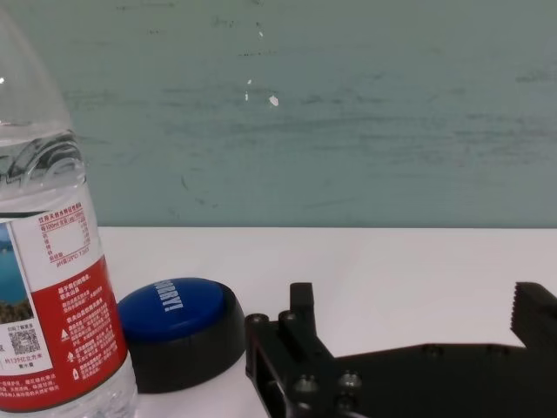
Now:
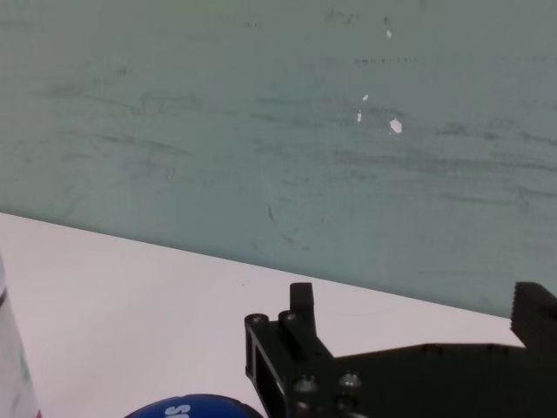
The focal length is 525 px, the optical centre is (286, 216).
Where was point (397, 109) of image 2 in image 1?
[273, 88]
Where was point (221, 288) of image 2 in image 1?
[151, 244]
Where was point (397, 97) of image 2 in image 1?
[272, 80]
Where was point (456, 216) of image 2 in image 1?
[323, 161]
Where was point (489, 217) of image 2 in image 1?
[344, 158]
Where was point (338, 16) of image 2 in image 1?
[223, 23]
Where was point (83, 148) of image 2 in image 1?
[0, 150]
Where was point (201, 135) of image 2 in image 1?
[116, 125]
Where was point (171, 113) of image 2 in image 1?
[87, 109]
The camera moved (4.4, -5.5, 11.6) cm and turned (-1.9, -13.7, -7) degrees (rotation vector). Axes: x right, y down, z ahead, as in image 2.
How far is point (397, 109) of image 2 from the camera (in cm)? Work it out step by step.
In image 1: (273, 88)
Lens distortion: small
Corrected for the turn = (273, 88) rotated by (1.9, 13.7, 7) degrees = (418, 73)
Parallax in y = 73 - 109 = -36 px
Pixels from centre = 73 - 216 = -143 px
Depth = (focal length * move down - pixels from centre * move ahead) / parallax = (525 * (-5.5) - (-143) * 11.6) / (-36) = (-2887.5 - (-1658.8)) / (-36) = -1228.7 / (-36) = 34.1 cm
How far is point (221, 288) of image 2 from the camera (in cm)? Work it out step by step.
In image 1: (151, 244)
Lens distortion: small
Corrected for the turn = (151, 244) rotated by (1.9, 13.7, 7) degrees = (278, 217)
Parallax in y = 217 - 288 = -71 px
Pixels from centre = 217 - 216 = 1 px
Depth = (focal length * move down - pixels from centre * move ahead) / parallax = (525 * (-5.5) - 1 * 11.6) / (-71) = (-2887.5 - 11.6) / (-71) = -2899.1 / (-71) = 40.8 cm
